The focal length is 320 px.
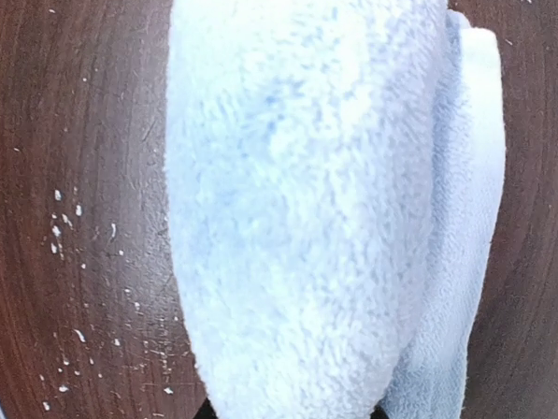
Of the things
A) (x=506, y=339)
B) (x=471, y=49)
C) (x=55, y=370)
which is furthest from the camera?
(x=55, y=370)

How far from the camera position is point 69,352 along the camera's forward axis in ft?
0.38

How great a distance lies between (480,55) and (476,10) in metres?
0.03

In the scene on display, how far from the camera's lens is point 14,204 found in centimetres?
11.1

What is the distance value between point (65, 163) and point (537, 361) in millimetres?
213

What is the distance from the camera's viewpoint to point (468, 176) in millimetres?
71

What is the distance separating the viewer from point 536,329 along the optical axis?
0.09m

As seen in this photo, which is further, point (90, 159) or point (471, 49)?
point (90, 159)

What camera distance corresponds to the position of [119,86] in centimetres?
9.8

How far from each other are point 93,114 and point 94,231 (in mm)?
44

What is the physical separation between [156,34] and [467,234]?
0.384ft

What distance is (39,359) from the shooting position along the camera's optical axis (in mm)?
122

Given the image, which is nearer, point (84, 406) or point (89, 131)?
point (89, 131)

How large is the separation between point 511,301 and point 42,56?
0.21 m

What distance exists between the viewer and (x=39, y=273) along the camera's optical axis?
0.371 ft

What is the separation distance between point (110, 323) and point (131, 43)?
0.11m

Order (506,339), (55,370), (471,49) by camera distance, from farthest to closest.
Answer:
(55,370) > (506,339) > (471,49)

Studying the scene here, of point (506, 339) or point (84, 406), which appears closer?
point (506, 339)

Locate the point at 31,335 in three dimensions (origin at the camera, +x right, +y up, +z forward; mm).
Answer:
(-128, -65, 120)

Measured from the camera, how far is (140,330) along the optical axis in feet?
0.36

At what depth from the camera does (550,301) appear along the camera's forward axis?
0.09 meters

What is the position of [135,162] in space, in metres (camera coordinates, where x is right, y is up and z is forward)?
(-0.049, 0.016, 0.101)

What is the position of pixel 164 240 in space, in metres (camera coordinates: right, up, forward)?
(-0.039, -0.011, 0.103)
